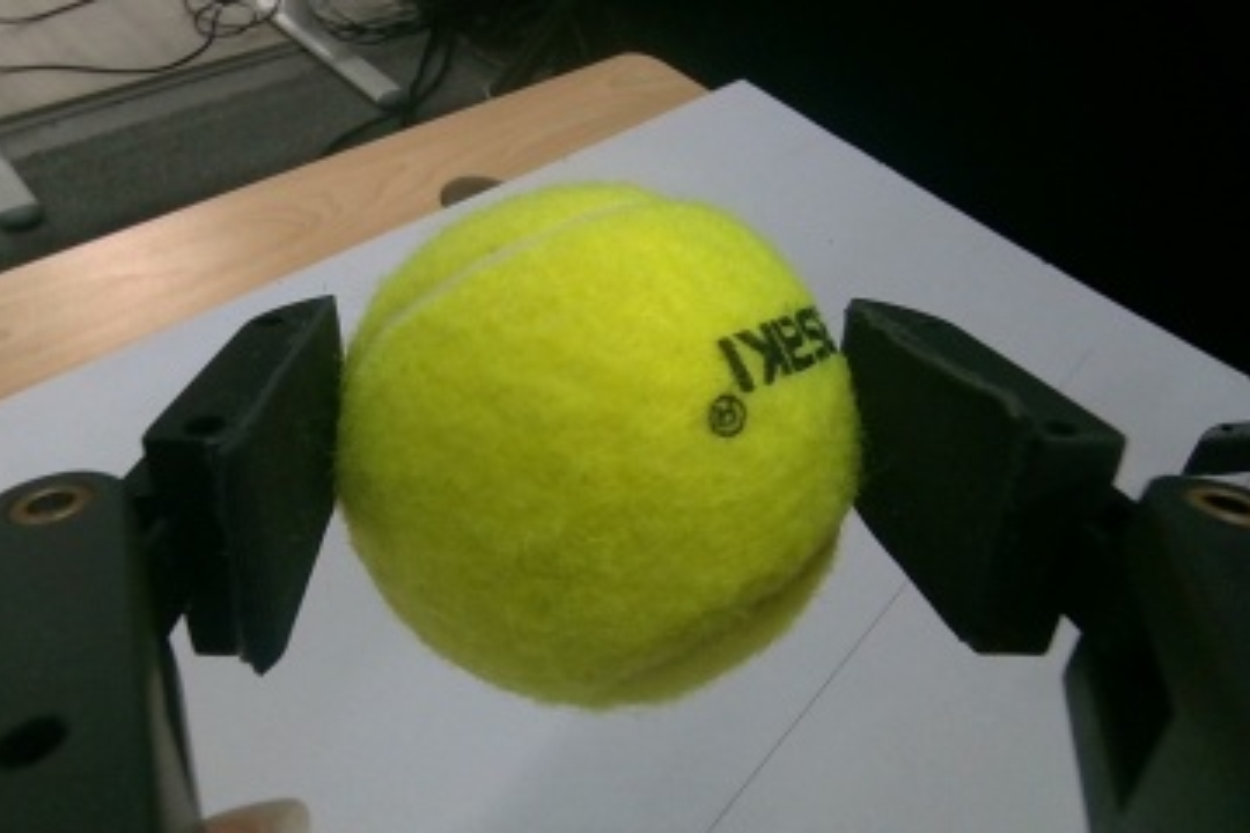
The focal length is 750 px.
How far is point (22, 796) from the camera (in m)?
0.046
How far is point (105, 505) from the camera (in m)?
0.071
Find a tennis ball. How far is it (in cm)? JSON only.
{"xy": [598, 421], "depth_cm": 8.3}
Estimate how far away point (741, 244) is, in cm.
9.7
